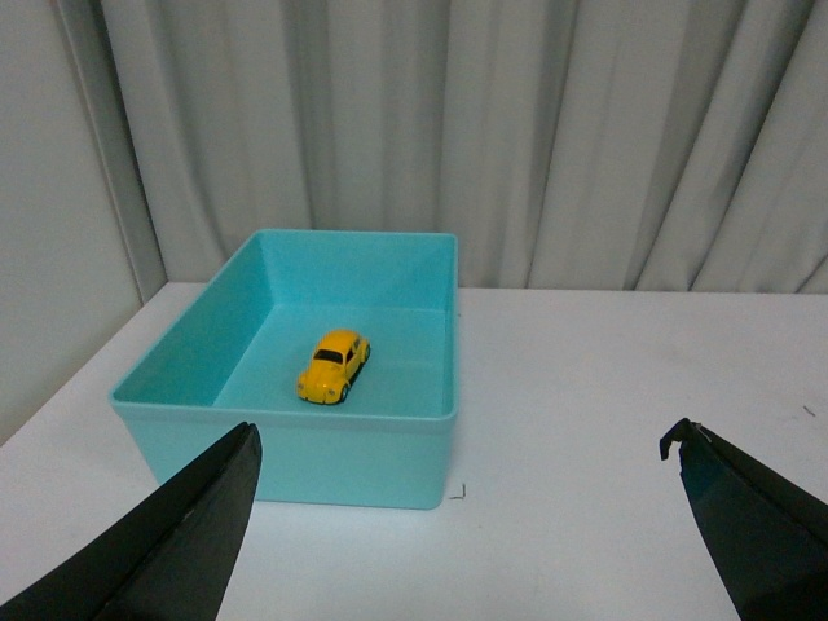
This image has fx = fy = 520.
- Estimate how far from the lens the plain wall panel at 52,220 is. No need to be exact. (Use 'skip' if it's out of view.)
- 50 cm from the camera.
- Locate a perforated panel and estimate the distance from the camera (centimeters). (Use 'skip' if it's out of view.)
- skip
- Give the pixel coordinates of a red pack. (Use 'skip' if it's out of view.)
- skip
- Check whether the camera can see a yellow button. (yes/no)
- No.
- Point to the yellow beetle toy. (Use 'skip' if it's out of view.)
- 334,366
